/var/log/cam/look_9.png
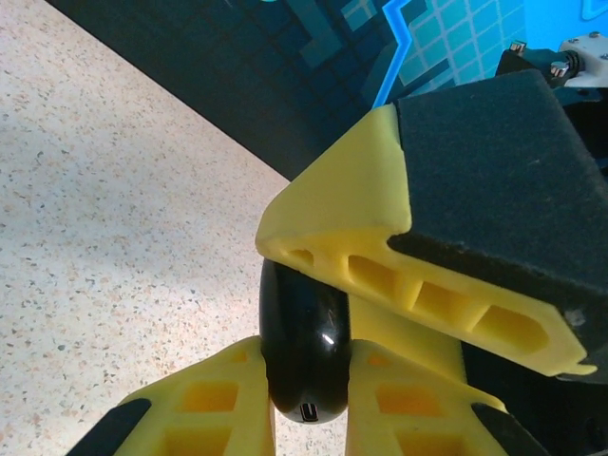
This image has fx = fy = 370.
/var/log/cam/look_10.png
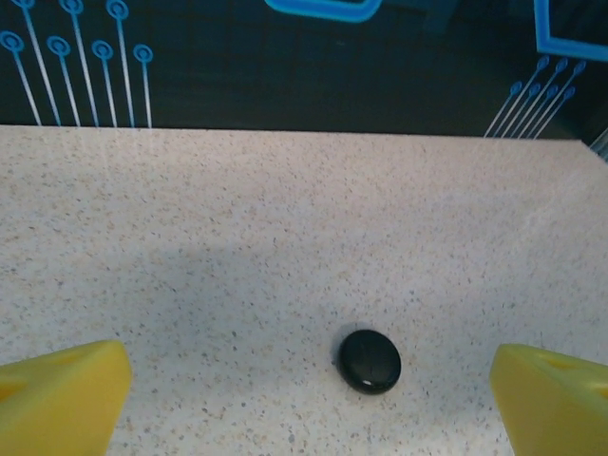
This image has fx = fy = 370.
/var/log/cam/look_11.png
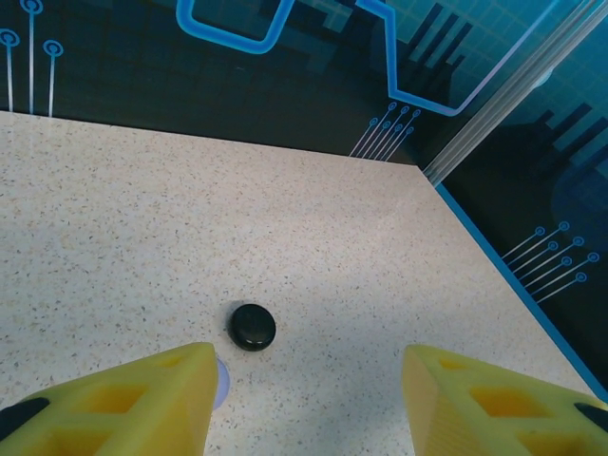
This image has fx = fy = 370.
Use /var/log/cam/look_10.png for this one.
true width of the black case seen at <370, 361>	4.8cm
